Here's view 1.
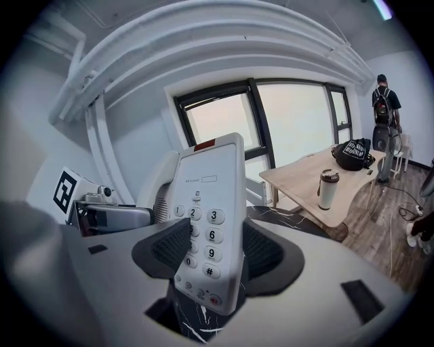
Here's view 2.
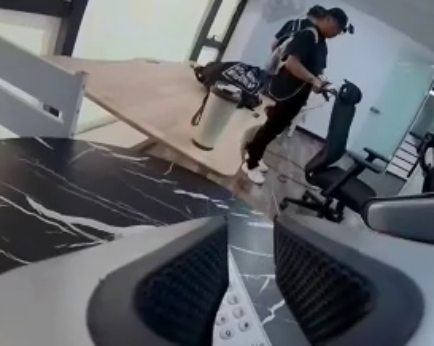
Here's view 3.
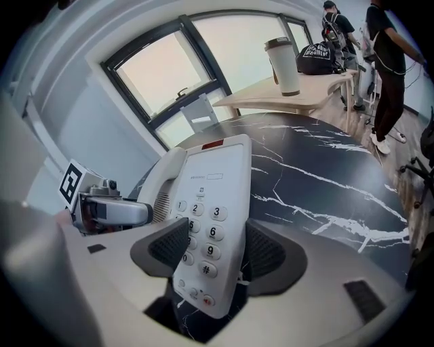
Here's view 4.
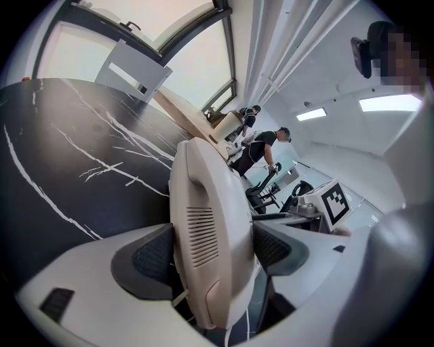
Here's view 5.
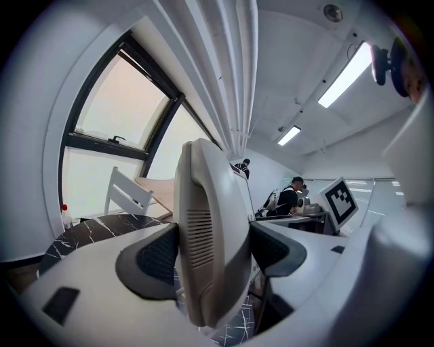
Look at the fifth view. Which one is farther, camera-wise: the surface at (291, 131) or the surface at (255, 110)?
The surface at (255, 110).
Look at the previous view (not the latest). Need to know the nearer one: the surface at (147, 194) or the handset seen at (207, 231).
The handset seen at (207, 231).
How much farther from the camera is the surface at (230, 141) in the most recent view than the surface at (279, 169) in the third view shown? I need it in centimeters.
276.8 centimetres.
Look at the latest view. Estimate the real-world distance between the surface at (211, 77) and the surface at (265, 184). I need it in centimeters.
396.4 centimetres.
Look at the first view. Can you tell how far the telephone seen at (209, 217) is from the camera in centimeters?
9.4 centimetres.
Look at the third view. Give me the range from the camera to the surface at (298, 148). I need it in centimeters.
15.3 centimetres.
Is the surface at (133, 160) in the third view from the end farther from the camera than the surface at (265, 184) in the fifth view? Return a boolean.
False
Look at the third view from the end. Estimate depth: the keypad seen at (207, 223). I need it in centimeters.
9.2 centimetres.
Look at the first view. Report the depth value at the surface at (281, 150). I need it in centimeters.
124.4 centimetres.
